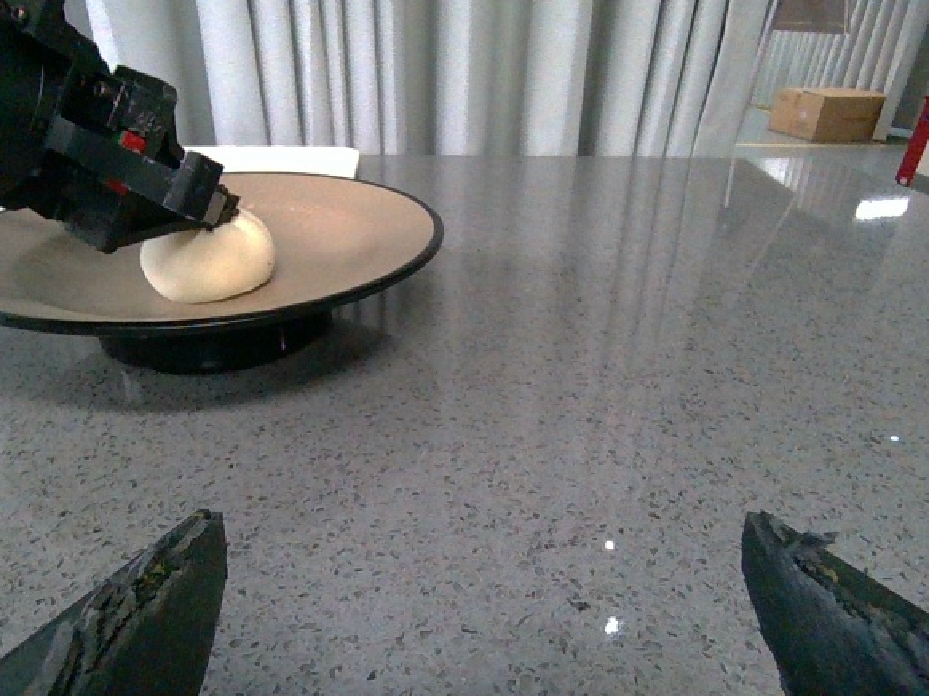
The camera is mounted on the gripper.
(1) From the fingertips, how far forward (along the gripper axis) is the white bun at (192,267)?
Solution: 0.192 m.
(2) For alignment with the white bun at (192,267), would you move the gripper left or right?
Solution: Left.
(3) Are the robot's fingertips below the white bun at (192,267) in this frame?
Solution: Yes.
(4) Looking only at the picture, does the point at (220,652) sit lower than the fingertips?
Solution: Yes.
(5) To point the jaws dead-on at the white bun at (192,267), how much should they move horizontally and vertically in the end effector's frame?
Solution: 0.108 m to the left, 0.024 m down.
